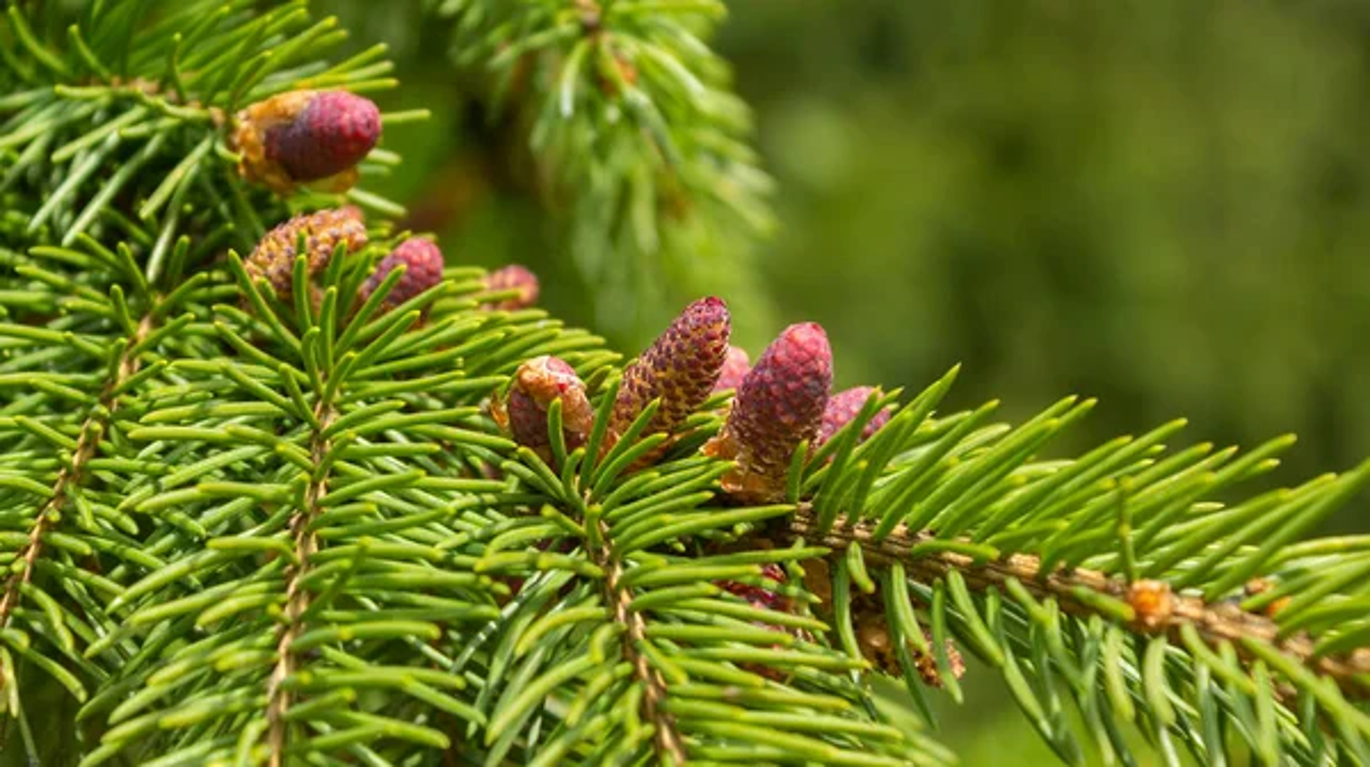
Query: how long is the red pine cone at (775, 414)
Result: 22 mm
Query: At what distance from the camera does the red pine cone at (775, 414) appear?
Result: 229 mm
